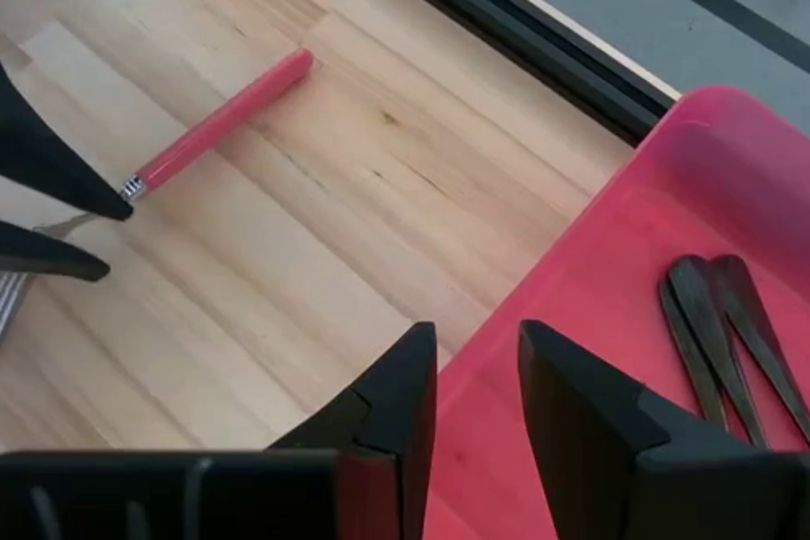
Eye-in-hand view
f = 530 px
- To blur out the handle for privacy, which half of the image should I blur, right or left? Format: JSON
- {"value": "left"}
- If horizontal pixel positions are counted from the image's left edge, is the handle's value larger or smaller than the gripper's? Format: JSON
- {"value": "smaller"}
